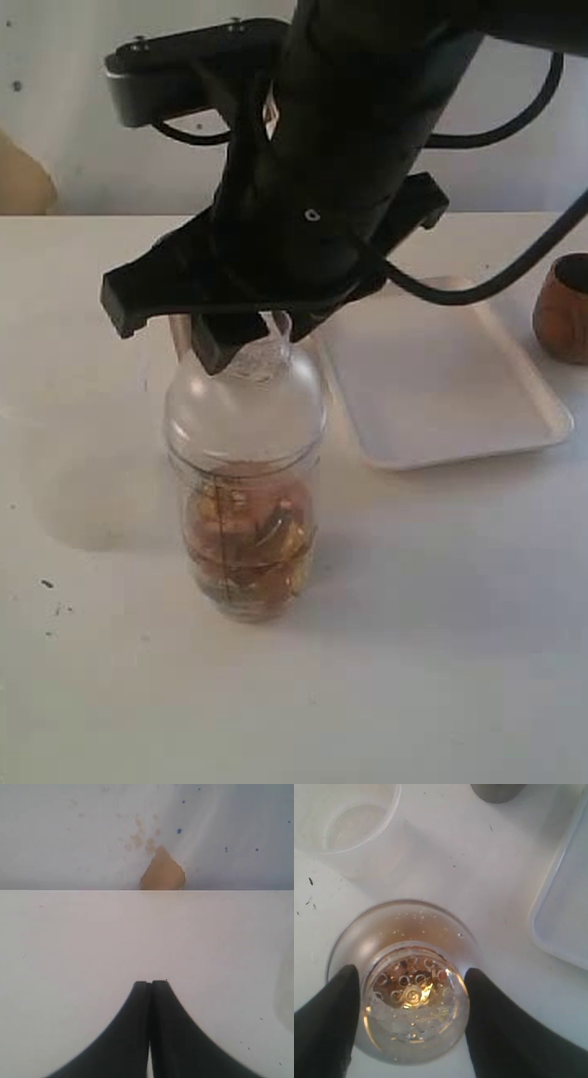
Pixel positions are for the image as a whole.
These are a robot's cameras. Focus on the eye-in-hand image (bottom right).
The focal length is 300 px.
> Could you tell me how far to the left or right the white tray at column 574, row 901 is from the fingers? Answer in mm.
Right 171mm
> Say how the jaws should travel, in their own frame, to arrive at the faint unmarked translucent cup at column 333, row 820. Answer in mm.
Left 81mm / up 56mm / forward 244mm
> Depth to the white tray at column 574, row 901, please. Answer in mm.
312mm
